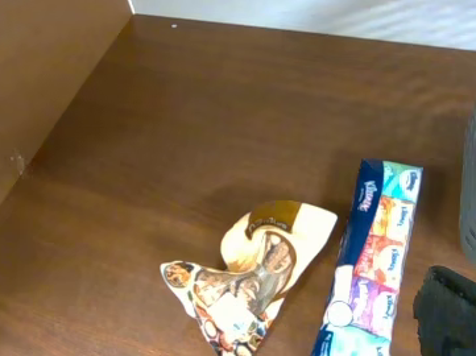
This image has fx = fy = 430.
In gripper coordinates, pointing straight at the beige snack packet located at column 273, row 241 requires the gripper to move down.
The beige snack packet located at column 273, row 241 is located 44.3 centimeters from the end effector's fingertips.
